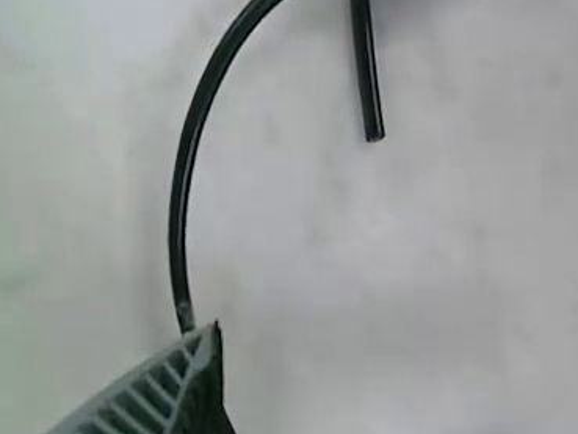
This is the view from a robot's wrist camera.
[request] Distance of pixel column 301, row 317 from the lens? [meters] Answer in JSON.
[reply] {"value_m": 0.150}
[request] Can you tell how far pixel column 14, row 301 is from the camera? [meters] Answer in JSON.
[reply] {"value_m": 0.161}
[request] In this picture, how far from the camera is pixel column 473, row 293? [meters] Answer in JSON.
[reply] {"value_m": 0.144}
